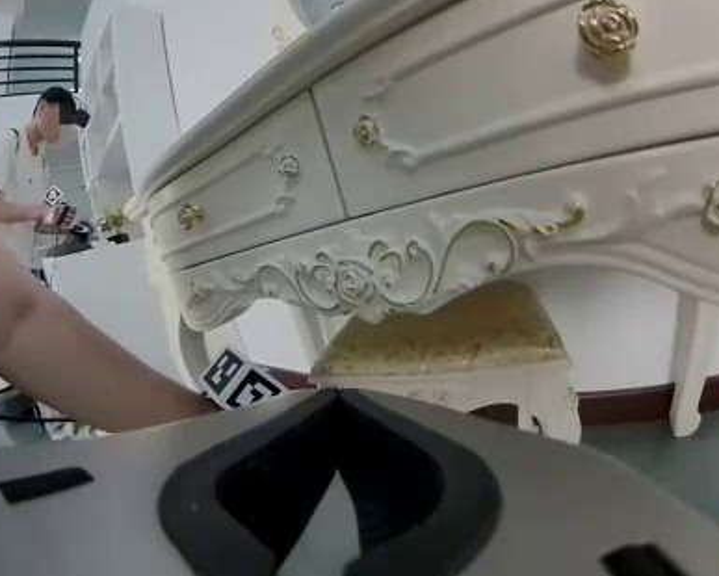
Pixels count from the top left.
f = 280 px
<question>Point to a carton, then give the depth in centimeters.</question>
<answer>No carton in this image</answer>
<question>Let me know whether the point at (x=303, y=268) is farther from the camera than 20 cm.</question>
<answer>Yes</answer>
